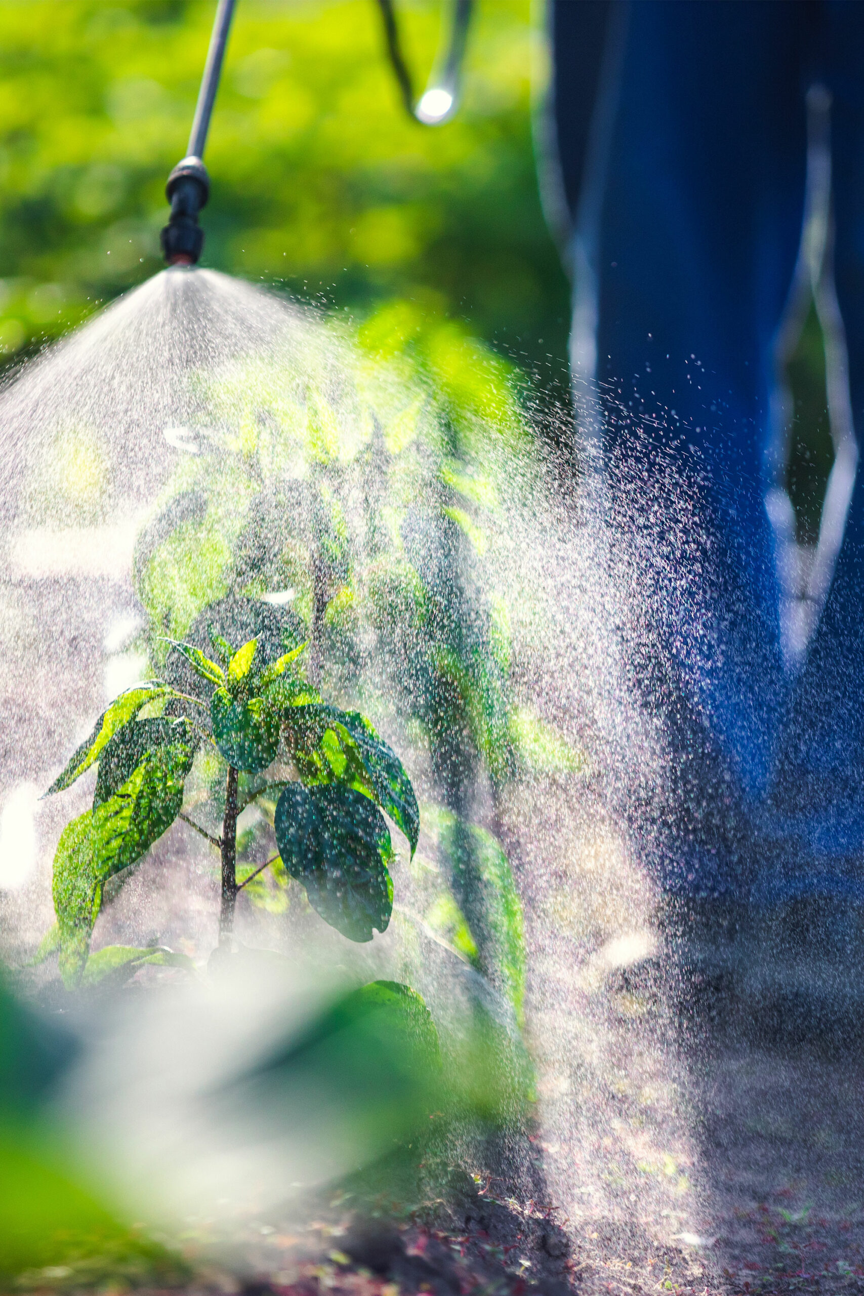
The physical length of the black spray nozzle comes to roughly 6.3 cm.
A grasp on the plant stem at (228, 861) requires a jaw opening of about 0.7 cm.
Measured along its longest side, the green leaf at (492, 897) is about 11.7 cm.
